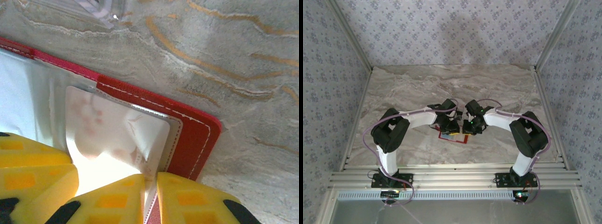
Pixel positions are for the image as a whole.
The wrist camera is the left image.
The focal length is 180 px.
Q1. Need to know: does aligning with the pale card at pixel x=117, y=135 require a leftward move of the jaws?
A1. Yep.

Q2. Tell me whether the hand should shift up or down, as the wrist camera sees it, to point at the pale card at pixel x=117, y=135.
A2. Up.

